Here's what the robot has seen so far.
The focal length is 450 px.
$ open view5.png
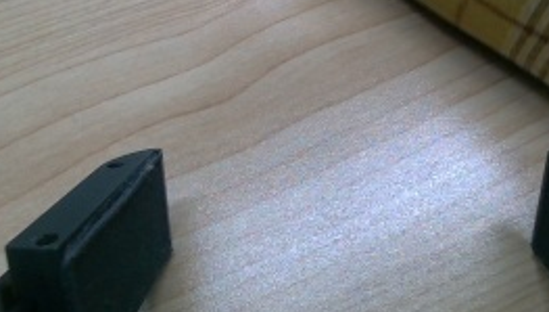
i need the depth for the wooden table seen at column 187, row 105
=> Around 12.1 centimeters.
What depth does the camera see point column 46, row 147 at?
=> Around 11.8 centimeters.
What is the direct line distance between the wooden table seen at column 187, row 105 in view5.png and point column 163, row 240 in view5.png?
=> Estimated: 3.9 centimeters.
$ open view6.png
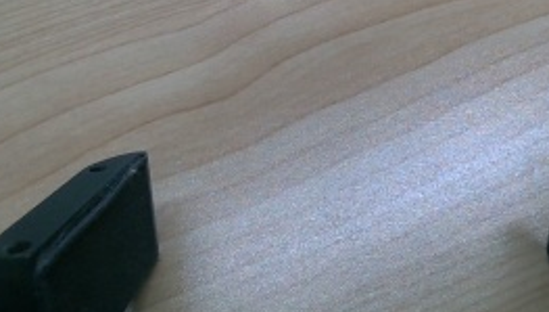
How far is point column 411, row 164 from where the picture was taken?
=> I'd estimate 10.7 centimeters.
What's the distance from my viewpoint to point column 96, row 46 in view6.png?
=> Estimated at 13.0 centimeters.
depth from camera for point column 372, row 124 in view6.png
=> Around 11.2 centimeters.
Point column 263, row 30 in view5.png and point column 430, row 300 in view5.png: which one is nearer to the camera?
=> Looks like point column 430, row 300 in view5.png.
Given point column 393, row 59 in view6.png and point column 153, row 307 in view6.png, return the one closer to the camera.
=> Point column 153, row 307 in view6.png is closer to the camera.
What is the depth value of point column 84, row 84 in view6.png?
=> 12.5 centimeters, roughly.
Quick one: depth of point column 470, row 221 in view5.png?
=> I'd say 10.2 centimeters.
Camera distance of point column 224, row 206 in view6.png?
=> Approximately 10.6 centimeters.
